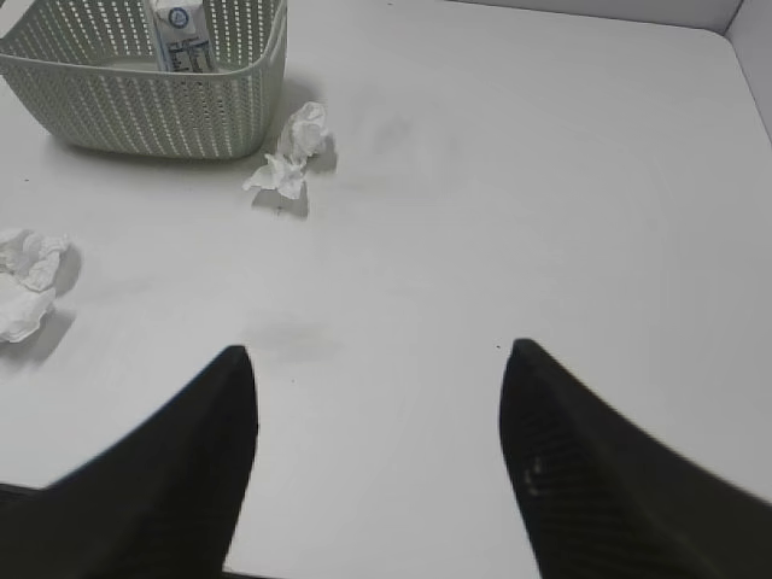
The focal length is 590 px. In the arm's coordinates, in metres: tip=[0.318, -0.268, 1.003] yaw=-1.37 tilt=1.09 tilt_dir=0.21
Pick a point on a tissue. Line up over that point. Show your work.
Tissue: at (304, 135)
Spot straight below the gripper: below the picture
Error right in the picture ≈ -0.059 m
Error up in the picture ≈ 0.313 m
Picture right, in the arm's axes = (cos(yaw), sin(yaw)) = (cos(-1.37), sin(-1.37)) = (0.199, -0.980)
Picture up, in the arm's axes = (-sin(yaw), cos(yaw)) = (0.980, 0.199)
Move = error right × picture right + error up × picture up = -0.059 × (0.199, -0.980) + 0.313 × (0.980, 0.199) = (0.295, 0.120) m
Target = tip + move = (0.318, -0.268) + (0.295, 0.120) = (0.613, -0.148) m
Length of the move = √(0.295² + 0.120²) = 0.318 m
Lined up already (within 0.02 m)? 0.318 ≥ 0.02, so no
